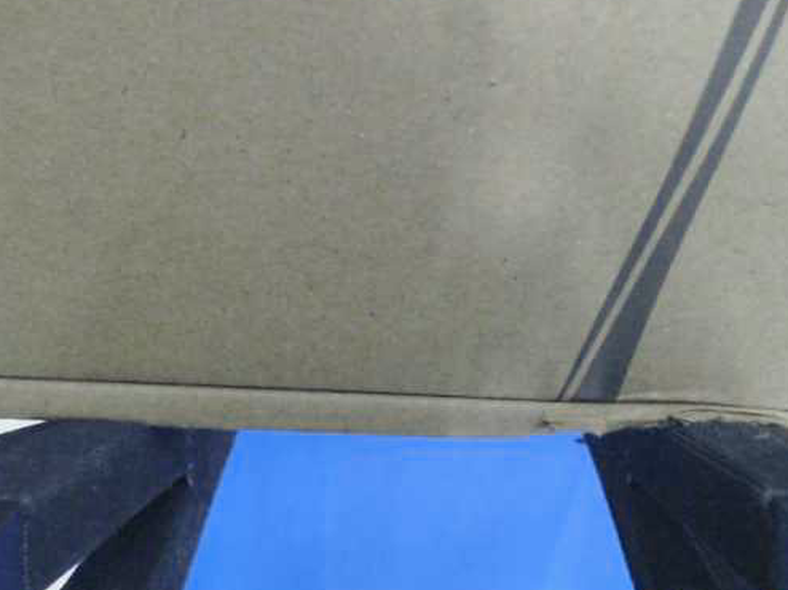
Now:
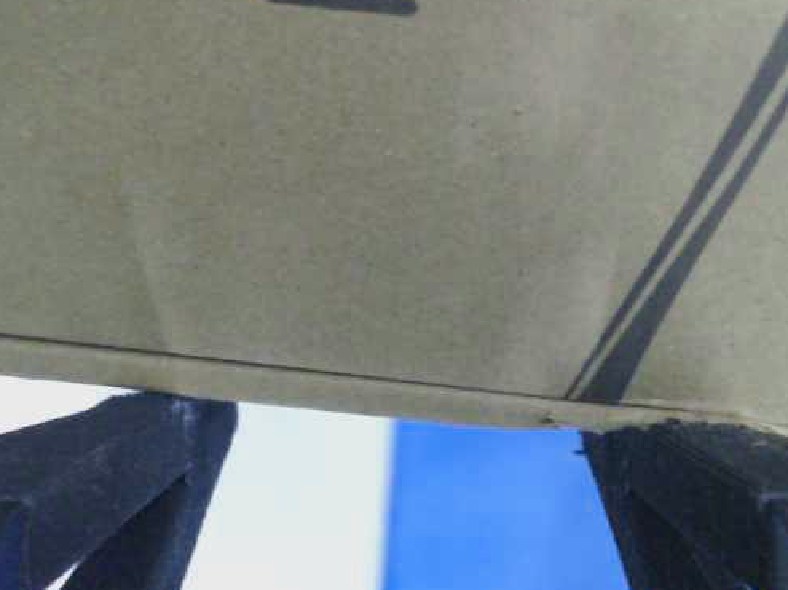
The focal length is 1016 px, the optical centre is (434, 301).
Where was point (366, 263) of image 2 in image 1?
moved
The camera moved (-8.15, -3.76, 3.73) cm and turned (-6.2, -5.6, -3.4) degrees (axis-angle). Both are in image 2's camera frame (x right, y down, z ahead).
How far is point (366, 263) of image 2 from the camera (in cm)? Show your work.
Same point in image 1: it moved, so can't triangulate
Estimated depth ≈ 13.2 cm
